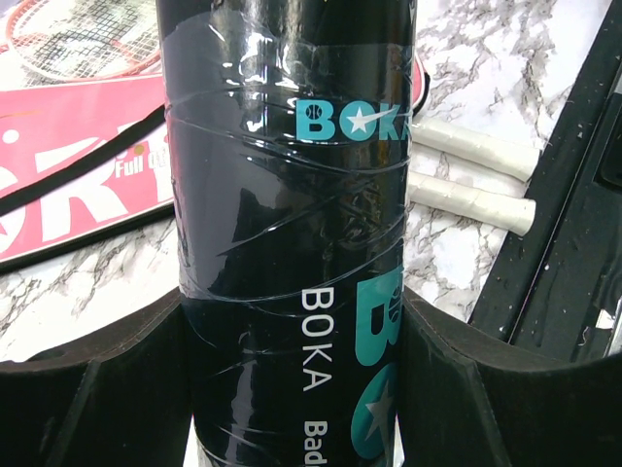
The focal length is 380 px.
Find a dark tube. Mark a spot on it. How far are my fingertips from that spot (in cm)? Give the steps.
Where the fingertips would meet: pixel (297, 286), depth ~ 14.9 cm
Dark tube: pixel (288, 91), depth ~ 7.4 cm
Forward = object depth - fingertip depth = 7.4 - 14.9 = -7.5 cm
Right of the fingertips ~ 0.1 cm
Down from the fingertips ~ -4.7 cm
Total distance = sqrt(forward**2 + right**2 + down**2) = sqrt((-7.5)**2 + 0.1**2 + (-4.7)**2) = 8.9 cm
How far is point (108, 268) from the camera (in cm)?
35.1
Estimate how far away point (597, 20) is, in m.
0.411
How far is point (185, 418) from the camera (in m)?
0.122
